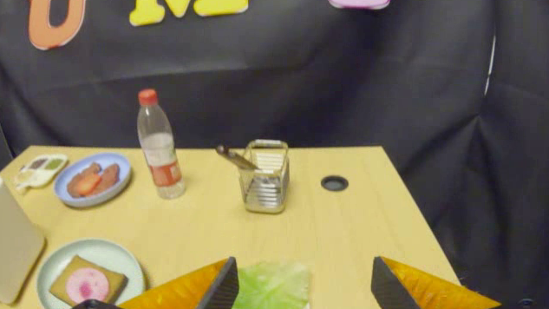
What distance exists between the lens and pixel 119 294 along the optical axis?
0.29 m

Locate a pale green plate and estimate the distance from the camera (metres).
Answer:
(120, 254), 0.351 metres

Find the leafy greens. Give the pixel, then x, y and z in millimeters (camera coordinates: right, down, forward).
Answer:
(269,300), at (-13, 210, 304)

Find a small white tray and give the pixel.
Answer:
[41,170]

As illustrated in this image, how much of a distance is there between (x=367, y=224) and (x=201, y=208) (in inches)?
11.76

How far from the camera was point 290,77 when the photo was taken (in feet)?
2.37

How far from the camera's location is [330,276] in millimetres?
353

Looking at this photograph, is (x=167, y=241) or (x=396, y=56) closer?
(x=167, y=241)

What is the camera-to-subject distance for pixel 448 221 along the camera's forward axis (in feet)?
2.67

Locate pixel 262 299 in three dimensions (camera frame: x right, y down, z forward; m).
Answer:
(-0.021, 0.209, 0.306)

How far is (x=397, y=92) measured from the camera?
0.71 m

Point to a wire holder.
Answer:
(265, 176)

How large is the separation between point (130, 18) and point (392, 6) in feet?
2.42

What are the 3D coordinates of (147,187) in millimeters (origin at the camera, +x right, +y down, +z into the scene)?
(-277, 86, 561)

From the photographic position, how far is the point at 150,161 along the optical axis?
0.47 meters

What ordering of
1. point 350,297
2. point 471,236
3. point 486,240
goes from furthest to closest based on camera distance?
1. point 471,236
2. point 486,240
3. point 350,297

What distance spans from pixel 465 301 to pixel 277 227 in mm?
389

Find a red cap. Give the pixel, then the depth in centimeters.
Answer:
[148, 97], 42.7 centimeters

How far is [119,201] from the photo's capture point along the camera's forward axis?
511 mm

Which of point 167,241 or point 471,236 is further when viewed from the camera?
point 471,236

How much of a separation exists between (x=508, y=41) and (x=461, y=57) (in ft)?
0.52

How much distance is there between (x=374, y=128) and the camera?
0.78 m
